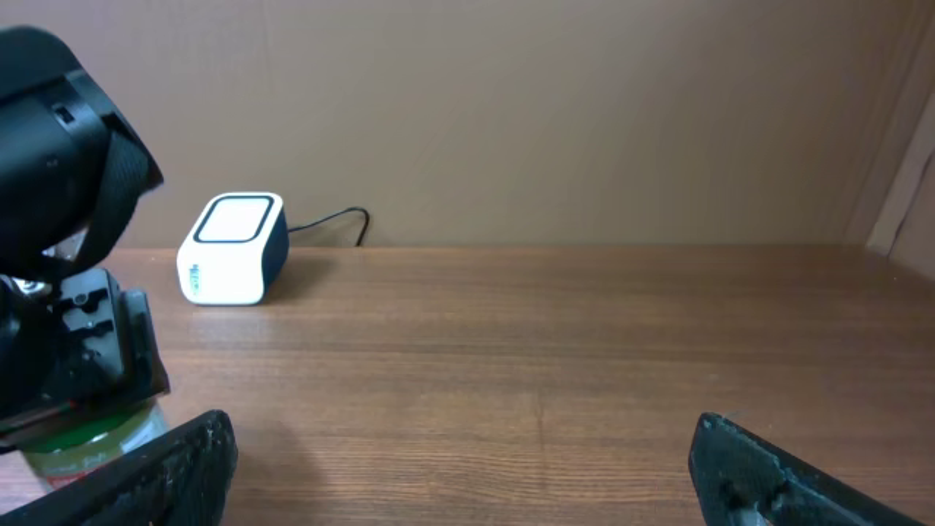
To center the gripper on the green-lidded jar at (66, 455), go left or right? left
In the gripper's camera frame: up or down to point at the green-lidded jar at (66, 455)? down
